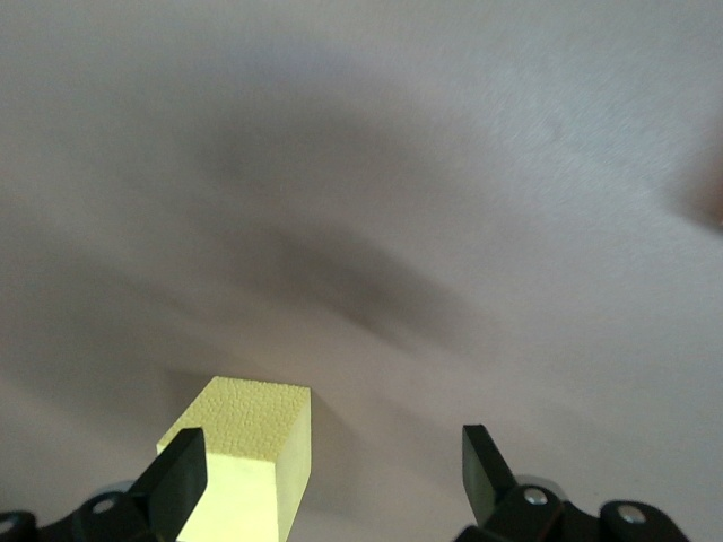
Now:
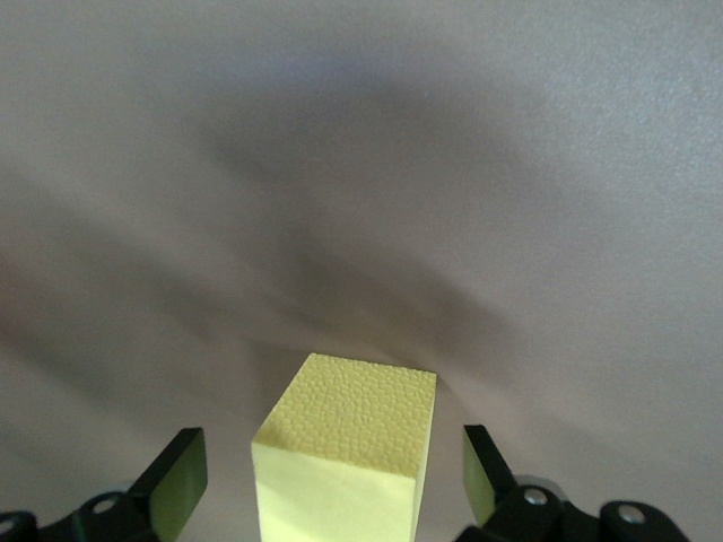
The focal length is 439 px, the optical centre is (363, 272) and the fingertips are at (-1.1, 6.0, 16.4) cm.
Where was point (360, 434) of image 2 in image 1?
[241, 434]
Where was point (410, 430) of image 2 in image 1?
[279, 430]
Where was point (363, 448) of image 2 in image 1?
[241, 444]
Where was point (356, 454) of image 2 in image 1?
[234, 449]
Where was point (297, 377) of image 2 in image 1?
[200, 395]
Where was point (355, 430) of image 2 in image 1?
[237, 432]
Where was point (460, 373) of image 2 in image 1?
[329, 386]
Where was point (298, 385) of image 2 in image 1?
[200, 401]
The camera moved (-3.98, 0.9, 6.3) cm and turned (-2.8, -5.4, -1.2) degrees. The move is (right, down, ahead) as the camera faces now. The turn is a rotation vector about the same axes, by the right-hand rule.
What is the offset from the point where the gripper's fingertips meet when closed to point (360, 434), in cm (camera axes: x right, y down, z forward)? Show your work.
Same point in image 1: (241, 434)
Lens distortion: small
With the camera's turn undone = (241, 434) rotated by (2.8, 5.4, 1.2) degrees = (283, 405)
Disparity in x = 283 − 360 = -77 px
Pixels from centre = 283 − 363 = -80 px
Depth = (focal length × move right − pixels from centre × move ahead) ÷ disparity = (439 × (-3.98) − (-80) × 6.3) ÷ (-77) = (-1747.22 − (-504)) ÷ (-77) = -1243.22 ÷ (-77) = 16.1 cm
Right of the camera = (x − centre x) × depth ÷ focal length = (360 − 363) × 16.1 ÷ 439 = -0.1 cm
Down from the camera = (y − centre y) × depth ÷ focal length = (434 − 272) × 16.1 ÷ 439 = 5.9 cm
From the fingertips = (right, down, depth) − fingertips = (-0.1, 5.9, 16.1) − (-1.1, 6.0, 16.4) = (1.0, -0.1, -0.3) cm
Between the fingers? yes
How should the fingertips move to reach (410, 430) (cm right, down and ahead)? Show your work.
Same point in image 1: (279, 430)
Lens distortion: small
With the camera's turn undone = (279, 430) rotated by (2.8, 5.4, 1.2) degrees = (319, 403)
Disparity in x = 319 − 410 = -91 px
Pixels from centre = 319 − 363 = -44 px
Depth = (focal length × move right − pixels from centre × move ahead) ÷ disparity = (439 × (-3.98) − (-44) × 6.3) ÷ (-91) = (-1747.22 − (-277.2)) ÷ (-91) = -1470.02 ÷ (-91) = 16.2 cm
Right of the camera = (x − centre x) × depth ÷ focal length = (410 − 363) × 16.2 ÷ 439 = 1.7 cm
Down from the camera = (y − centre y) × depth ÷ focal length = (430 − 272) × 16.2 ÷ 439 = 5.8 cm
From the fingertips = (right, down, depth) − fingertips = (1.7, 5.8, 16.2) − (-1.1, 6.0, 16.4) = (2.8, -0.2, -0.2) cm
Between the fingers? maybe
